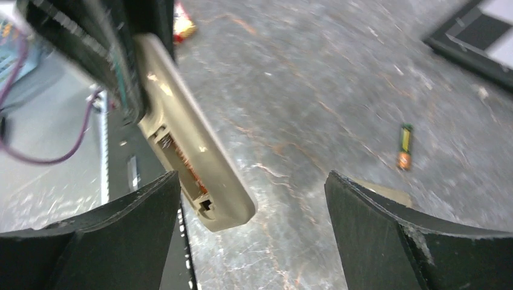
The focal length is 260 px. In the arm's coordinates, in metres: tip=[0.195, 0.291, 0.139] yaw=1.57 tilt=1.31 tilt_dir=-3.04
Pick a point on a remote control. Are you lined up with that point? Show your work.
Remote control: at (199, 169)
Where the gripper would land if lowered vertically: (302, 210)
Offset right in the image ≈ -0.031 m
Offset up in the image ≈ 0.005 m
Image right, in the arm's axes = (cos(yaw), sin(yaw)) = (cos(1.57), sin(1.57)) = (0.001, 1.000)
Image up, in the arm's axes = (-sin(yaw), cos(yaw)) = (-1.000, 0.001)
Move = offset right × image right + offset up × image up = -0.031 × (0.001, 1.000) + 0.005 × (-1.000, 0.001) = (-0.005, -0.031) m
Goal = tip + move = (0.195, 0.291) + (-0.005, -0.031) = (0.190, 0.260) m
Distance to move = √((-0.005)² + (-0.031)²) = 0.031 m
Lined up (within 0.02 m)? 0.031 ≥ 0.02, so no
